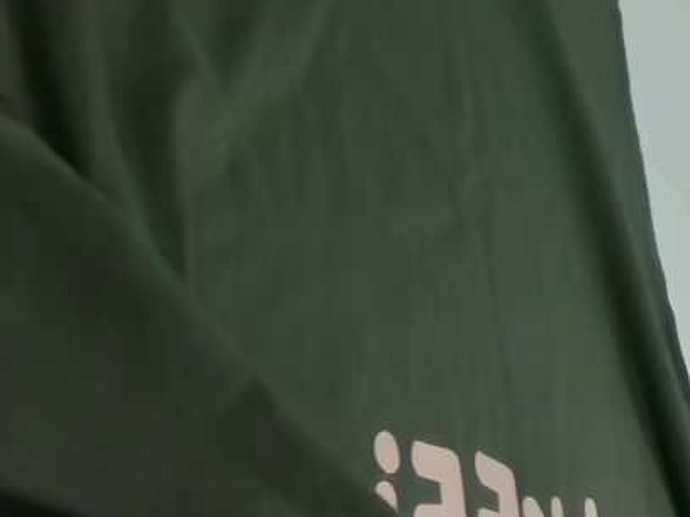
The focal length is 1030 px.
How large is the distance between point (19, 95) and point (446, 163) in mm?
213

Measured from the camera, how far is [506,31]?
51.1 cm

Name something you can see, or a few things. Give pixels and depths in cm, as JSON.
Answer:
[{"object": "shirt", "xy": [311, 134], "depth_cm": 34.2}]

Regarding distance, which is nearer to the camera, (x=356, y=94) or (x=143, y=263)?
(x=143, y=263)

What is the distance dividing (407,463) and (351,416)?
0.103 feet

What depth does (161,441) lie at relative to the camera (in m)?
0.229

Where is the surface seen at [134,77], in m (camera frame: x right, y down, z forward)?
(-0.054, -0.047, 0.268)

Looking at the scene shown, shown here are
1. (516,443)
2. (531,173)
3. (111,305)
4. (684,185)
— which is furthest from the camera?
(684,185)

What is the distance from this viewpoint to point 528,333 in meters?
0.440

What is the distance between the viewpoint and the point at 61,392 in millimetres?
216

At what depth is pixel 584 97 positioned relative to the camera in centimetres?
54.4

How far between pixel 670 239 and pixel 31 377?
1.772 ft

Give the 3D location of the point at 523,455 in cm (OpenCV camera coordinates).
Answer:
(7.0, 7.7, 40.6)

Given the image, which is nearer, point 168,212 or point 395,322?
point 168,212

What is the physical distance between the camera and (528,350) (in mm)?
435

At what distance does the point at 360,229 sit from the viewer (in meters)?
0.352

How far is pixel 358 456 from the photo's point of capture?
315 mm
